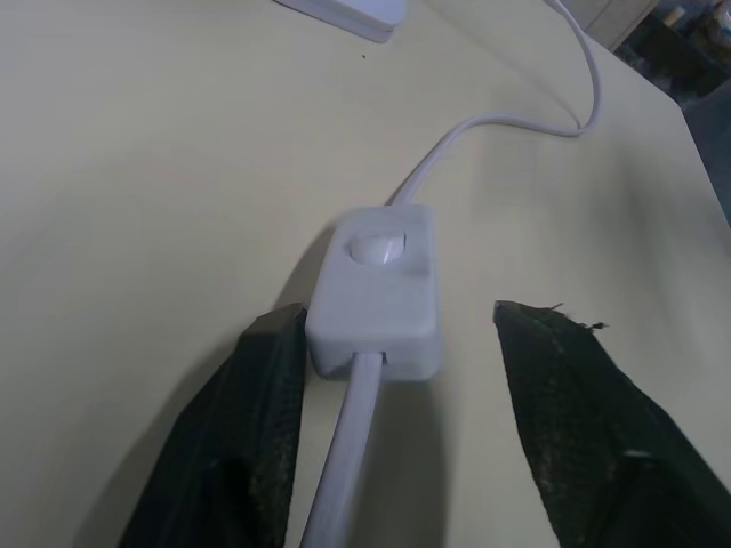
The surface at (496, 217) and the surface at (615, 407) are 0.124 metres apart.
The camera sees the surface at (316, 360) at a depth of 0.095 metres.
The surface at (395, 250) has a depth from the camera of 0.105 metres.
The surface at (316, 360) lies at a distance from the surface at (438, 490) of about 0.040 metres.
